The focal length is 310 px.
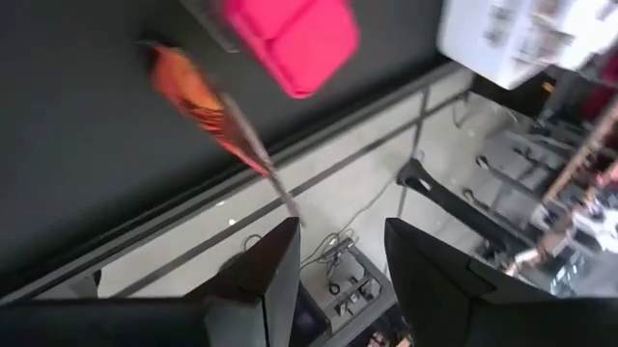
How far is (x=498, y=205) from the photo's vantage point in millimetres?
3646

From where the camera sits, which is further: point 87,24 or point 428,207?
point 428,207

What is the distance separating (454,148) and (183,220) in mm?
2965

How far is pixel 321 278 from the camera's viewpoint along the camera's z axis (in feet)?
8.800

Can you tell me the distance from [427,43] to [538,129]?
4.112 meters

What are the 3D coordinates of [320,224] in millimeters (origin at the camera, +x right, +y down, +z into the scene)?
(65, 344, 2160)

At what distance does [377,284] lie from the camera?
261.1cm

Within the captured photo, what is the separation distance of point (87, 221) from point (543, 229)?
4.242m

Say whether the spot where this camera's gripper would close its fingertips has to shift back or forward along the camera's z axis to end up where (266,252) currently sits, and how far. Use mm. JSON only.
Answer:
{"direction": "back", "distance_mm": 32}

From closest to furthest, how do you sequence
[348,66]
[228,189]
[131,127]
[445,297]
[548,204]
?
[445,297] < [131,127] < [228,189] < [348,66] < [548,204]

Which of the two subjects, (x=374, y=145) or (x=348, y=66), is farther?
(x=374, y=145)

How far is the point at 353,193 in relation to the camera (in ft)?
7.217

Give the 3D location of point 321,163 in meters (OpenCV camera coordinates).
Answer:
(0.059, -0.062, 1.774)

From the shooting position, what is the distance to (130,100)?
19.0 centimetres

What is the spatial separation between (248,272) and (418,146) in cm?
247.2

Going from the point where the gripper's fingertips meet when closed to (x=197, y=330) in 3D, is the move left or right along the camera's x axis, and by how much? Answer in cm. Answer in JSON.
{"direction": "left", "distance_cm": 2.4}

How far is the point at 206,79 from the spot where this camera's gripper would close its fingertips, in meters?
0.081

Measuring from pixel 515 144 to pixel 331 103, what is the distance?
13.513ft

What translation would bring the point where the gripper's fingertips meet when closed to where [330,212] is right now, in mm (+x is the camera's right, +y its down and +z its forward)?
(127, 245, 2046)

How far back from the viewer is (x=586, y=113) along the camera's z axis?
3.393 meters

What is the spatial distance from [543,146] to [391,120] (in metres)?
2.421

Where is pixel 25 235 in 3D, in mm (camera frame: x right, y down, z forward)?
(-182, 39, 198)

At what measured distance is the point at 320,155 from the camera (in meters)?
1.728

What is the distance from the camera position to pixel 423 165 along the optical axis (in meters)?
2.631

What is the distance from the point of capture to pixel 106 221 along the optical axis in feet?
0.740

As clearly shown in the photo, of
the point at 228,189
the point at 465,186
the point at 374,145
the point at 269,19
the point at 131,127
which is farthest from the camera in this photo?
the point at 465,186
